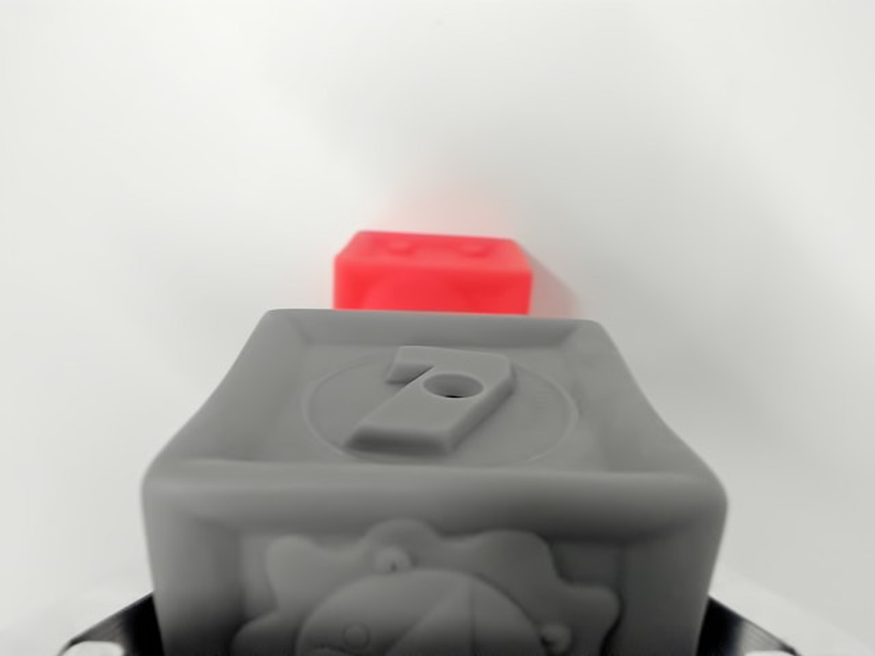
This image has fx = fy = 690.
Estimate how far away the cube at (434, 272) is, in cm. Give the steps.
Physical size ≈ 5.3 cm
Endpoints: (335, 269), (530, 275)
Apparent size = √((530 − 335)² + (275 − 269)²) = 195 px
Depth = focal length × physical size / apparent size = 690 × 5.3 / 195 = 18.8 cm
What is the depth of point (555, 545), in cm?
7.1
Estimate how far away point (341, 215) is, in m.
0.233
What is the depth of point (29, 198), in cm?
23.0
